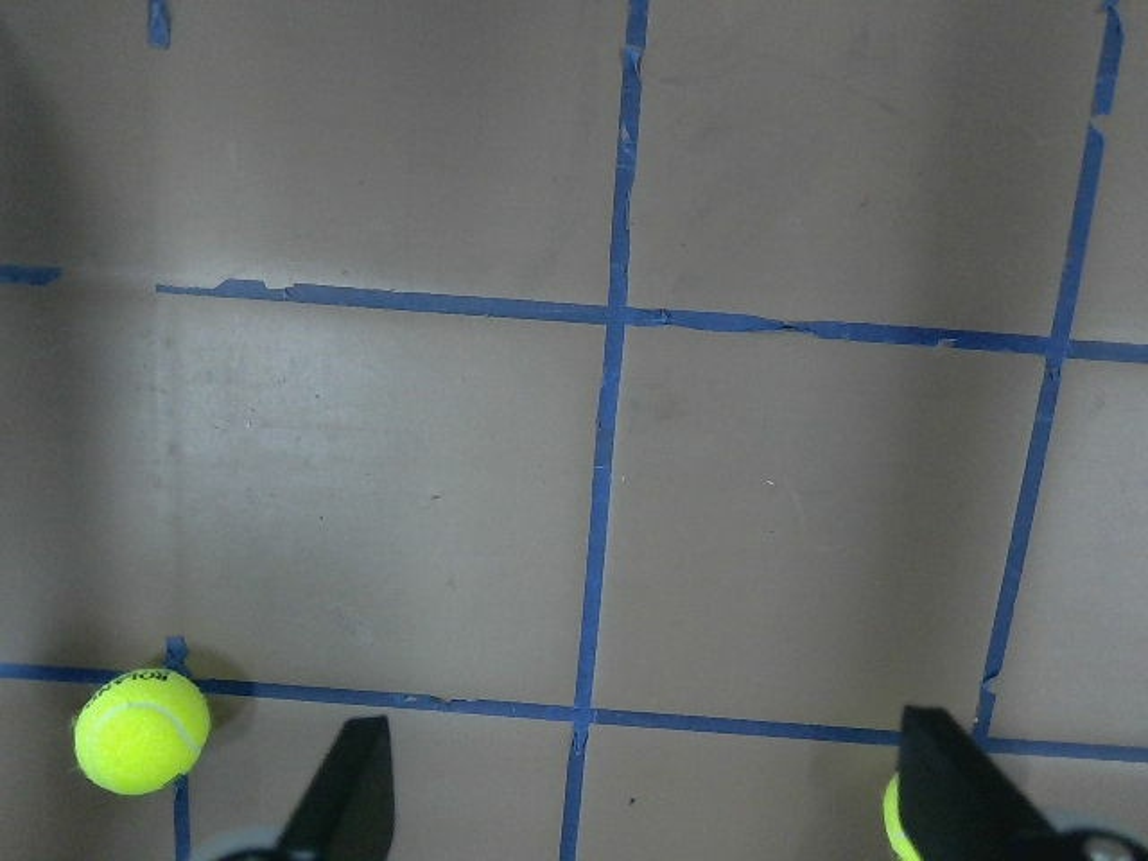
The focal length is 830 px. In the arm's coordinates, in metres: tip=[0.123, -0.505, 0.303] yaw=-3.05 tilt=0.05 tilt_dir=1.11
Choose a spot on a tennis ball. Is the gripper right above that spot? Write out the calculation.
Tennis ball: pixel (146, 725)
Spot straight below the gripper: (614, 450)
Offset right in the picture ≈ -0.254 m
Offset up in the picture ≈ -0.138 m
Picture right, in the arm's axes = (cos(yaw), sin(yaw)) = (cos(-3.05), sin(-3.05)) = (-0.996, -0.091)
Picture up, in the arm's axes = (-sin(yaw), cos(yaw)) = (0.091, -0.996)
Move = offset right * picture right + offset up * picture up = -0.254 * (-0.996, -0.091) + (-0.138) * (0.091, -0.996) = (0.240, 0.161) m
New position = tip + move = (0.123, -0.505) + (0.240, 0.161) = (0.363, -0.344) m
Length of the move = sqrt(0.240^2 + 0.161^2) = 0.289 m
Lined up (within 0.02 m)? 0.289 >= 0.02, so no
